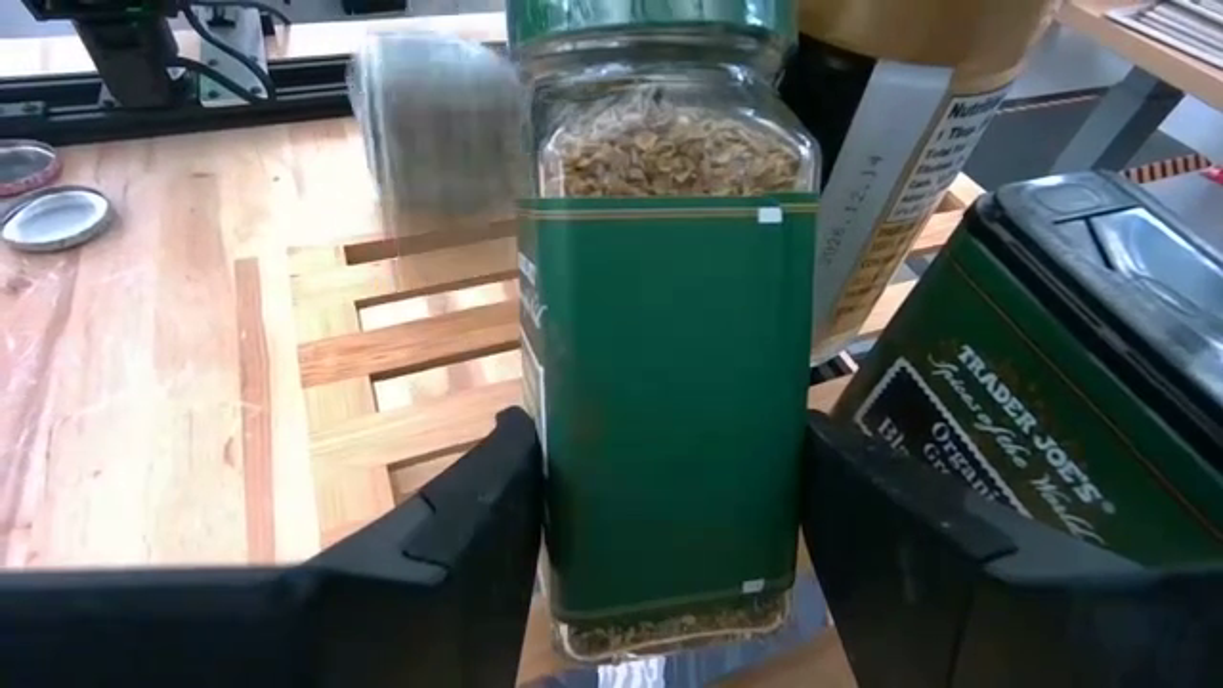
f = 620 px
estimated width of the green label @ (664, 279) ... 3.9 centimetres
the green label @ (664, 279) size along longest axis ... 6.0 centimetres
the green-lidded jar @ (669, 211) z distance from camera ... 8.1 centimetres
